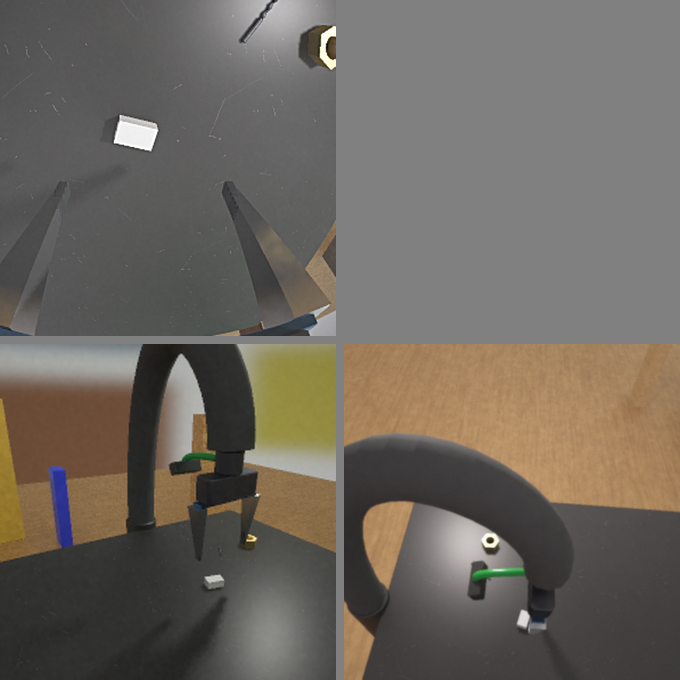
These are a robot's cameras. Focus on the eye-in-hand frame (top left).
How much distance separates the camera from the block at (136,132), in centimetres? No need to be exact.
21 cm
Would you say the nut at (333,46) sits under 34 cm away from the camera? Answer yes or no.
Yes
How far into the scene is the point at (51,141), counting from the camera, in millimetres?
217 mm
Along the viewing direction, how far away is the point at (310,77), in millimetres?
227 mm
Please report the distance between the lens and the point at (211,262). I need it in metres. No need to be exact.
0.36 m
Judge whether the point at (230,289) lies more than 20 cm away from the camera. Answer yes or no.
Yes
